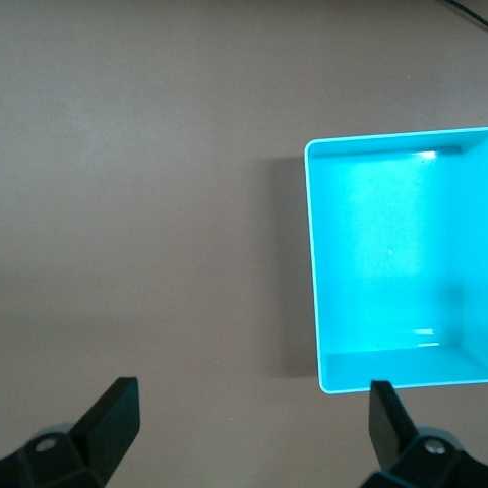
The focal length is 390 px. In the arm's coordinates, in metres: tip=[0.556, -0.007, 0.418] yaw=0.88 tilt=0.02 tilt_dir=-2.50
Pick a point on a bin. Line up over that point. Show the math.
Bin: pixel (485, 255)
Going straight down, the gripper lands at: (278, 253)
Offset right in the image ≈ 0.270 m
Offset up in the image ≈ 0.004 m
Image right, in the arm's axes = (cos(yaw), sin(yaw)) = (cos(0.88), sin(0.88)) = (0.637, 0.771)
Image up, in the arm's axes = (-sin(yaw), cos(yaw)) = (-0.771, 0.637)
Move = offset right · image right + offset up · image up = 0.270 · (0.637, 0.771) + 0.004 · (-0.771, 0.637) = (0.169, 0.211) m
New position = tip + move = (0.556, -0.007) + (0.169, 0.211) = (0.725, 0.204) m
Distance to move = √(0.169² + 0.211²) = 0.270 m
Lined up before the move (within 0.02 m)? 0.270 ≥ 0.02, so no
